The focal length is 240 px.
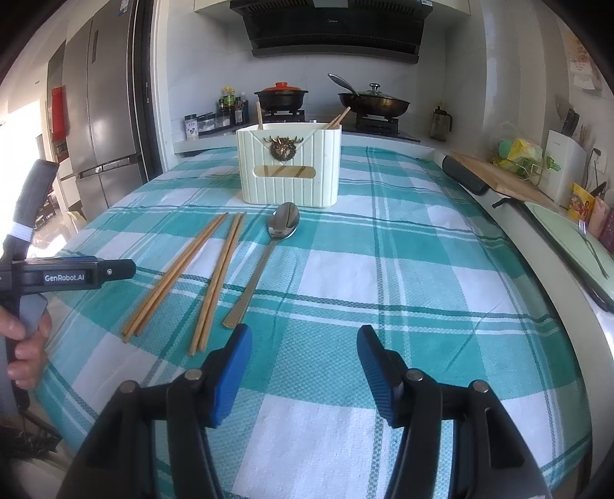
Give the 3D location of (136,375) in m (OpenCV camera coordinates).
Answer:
(-0.136, 0.089, 0.140)

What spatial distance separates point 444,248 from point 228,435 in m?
0.320

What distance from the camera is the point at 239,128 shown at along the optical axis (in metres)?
0.979

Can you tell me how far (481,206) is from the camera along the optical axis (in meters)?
0.400

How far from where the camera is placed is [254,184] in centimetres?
35.8

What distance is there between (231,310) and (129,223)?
0.329 meters

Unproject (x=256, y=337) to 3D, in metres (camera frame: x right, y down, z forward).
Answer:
(-0.037, 0.058, 0.181)

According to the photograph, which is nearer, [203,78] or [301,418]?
[301,418]

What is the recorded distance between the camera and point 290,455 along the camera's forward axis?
109 millimetres

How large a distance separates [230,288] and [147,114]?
94.8cm

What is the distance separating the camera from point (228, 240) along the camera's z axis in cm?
28.5

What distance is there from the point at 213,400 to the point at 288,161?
32.8 cm

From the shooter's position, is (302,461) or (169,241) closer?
(302,461)

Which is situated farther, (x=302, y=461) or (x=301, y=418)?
(x=301, y=418)

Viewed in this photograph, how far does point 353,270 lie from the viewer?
248 millimetres

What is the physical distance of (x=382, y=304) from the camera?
0.209 metres

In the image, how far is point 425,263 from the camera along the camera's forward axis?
0.255 metres

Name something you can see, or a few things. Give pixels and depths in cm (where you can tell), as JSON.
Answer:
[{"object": "black pot", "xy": [282, 96], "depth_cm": 83.7}, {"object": "steel fridge", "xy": [104, 115]}, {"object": "lidded pan", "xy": [374, 102], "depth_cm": 74.1}]
